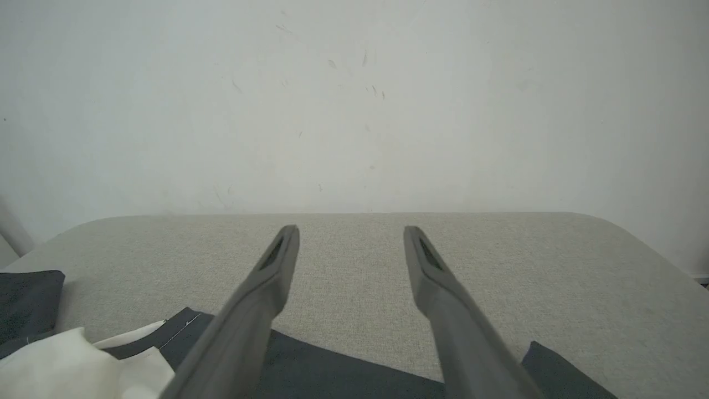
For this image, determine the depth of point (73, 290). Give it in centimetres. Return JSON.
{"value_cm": 34.5}
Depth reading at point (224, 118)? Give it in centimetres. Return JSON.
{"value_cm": 58.4}
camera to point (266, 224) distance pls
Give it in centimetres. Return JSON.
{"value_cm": 48.6}
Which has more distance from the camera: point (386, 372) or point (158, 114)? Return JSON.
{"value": "point (158, 114)"}
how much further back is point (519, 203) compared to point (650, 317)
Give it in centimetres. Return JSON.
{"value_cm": 35.5}
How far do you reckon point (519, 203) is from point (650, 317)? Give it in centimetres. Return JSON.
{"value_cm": 38.0}
